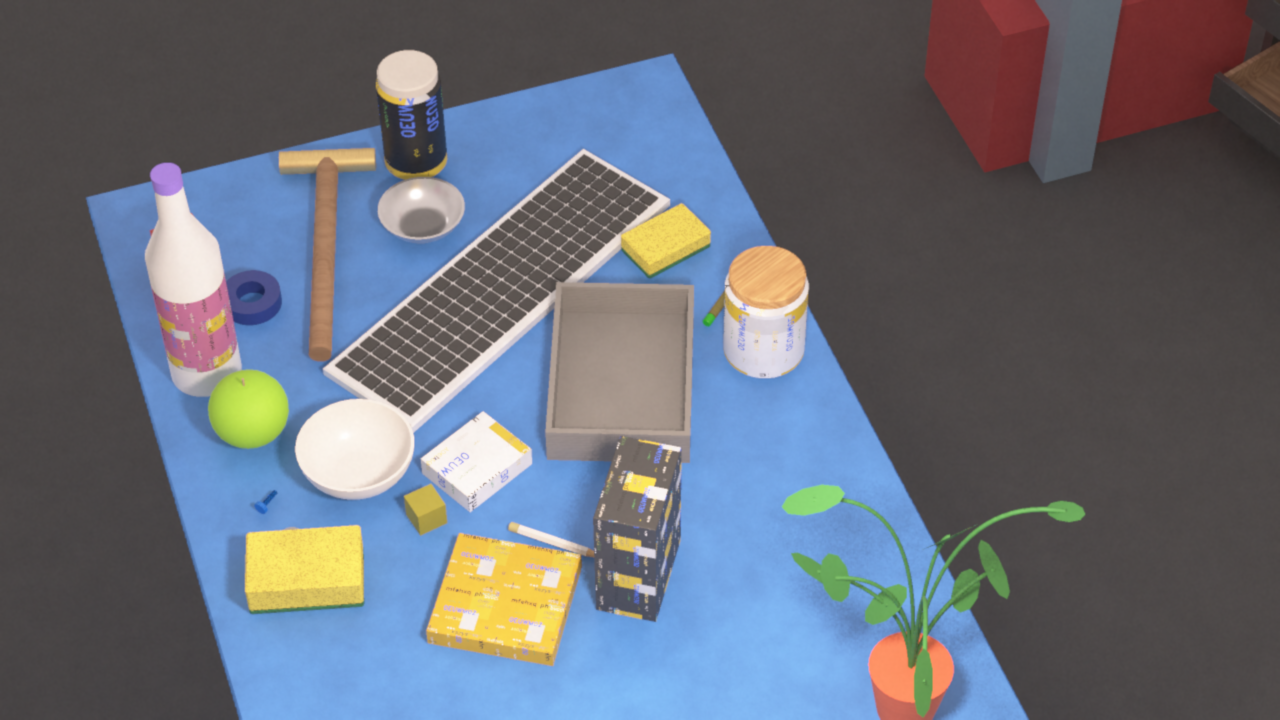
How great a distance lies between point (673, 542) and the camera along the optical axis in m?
2.56

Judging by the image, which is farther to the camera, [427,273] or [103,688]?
[103,688]

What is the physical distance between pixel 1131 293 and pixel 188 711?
61.01 inches

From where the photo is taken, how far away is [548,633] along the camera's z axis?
8.223ft

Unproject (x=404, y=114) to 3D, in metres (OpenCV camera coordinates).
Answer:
(-0.264, -0.276, 2.860)

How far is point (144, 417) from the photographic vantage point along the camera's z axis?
12.295 feet

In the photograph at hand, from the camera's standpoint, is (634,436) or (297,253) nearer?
(634,436)

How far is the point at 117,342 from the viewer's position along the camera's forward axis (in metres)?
3.84

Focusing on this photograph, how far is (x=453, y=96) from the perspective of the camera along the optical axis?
4.19 m

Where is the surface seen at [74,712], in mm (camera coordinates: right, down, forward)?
(-758, 472, 3414)

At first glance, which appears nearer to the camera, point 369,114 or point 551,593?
point 551,593

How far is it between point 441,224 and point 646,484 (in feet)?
1.85

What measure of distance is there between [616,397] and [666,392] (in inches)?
2.13

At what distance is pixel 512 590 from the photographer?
2540 mm

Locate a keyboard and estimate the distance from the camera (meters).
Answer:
[495,289], 2.813 meters

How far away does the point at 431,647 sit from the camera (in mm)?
2524

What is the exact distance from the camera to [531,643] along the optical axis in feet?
8.20

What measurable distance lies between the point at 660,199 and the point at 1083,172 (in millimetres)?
1347

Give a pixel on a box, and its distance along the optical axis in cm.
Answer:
[637,528], 243.1 cm
